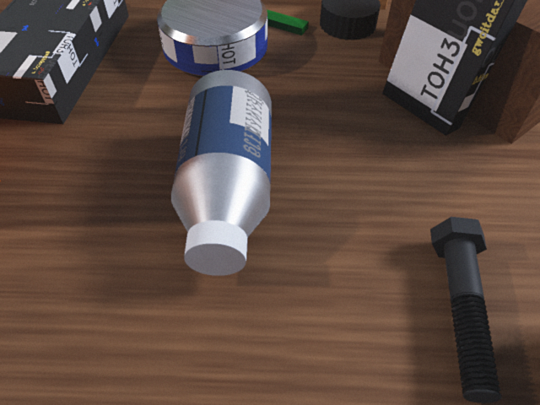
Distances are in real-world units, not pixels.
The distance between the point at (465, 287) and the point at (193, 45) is 24.1cm.
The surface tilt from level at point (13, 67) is 0°.
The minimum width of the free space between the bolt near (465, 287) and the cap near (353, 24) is 20.4cm.
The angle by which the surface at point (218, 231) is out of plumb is 80°.
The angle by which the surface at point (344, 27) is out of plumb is 0°.
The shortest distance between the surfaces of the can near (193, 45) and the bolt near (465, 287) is 18.9cm.
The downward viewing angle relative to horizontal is 51°.
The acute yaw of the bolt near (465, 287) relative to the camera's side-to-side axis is 83°.
